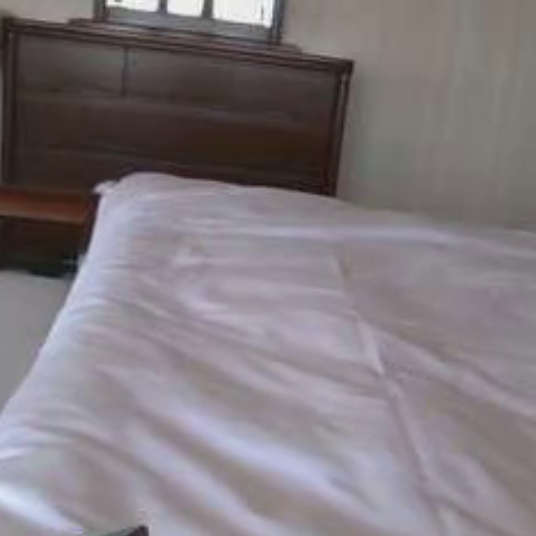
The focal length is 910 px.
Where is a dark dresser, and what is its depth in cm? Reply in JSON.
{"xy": [106, 101], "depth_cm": 298.9}
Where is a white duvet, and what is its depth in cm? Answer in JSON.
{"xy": [356, 411], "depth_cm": 69.6}
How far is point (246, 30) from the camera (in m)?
3.38
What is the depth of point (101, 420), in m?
0.65
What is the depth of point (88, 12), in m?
3.34
